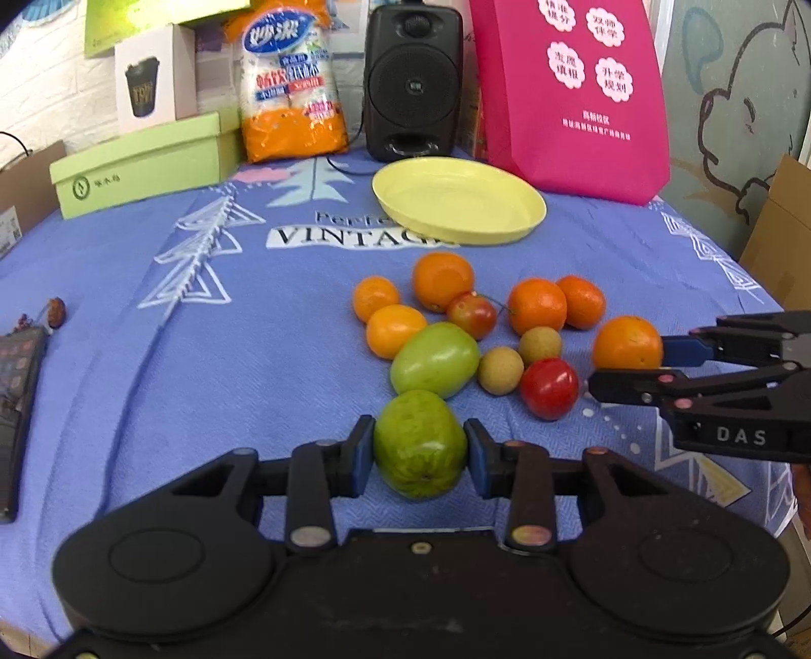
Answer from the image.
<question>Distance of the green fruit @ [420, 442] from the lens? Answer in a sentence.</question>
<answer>The distance from the camera to the green fruit @ [420, 442] is 12.8 centimetres.</answer>
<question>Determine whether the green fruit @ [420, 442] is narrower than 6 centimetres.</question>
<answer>Yes</answer>
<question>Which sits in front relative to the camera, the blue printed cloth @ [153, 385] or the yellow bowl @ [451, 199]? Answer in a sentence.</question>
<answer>Between the blue printed cloth @ [153, 385] and the yellow bowl @ [451, 199], the one closer to the camera is the blue printed cloth.</answer>
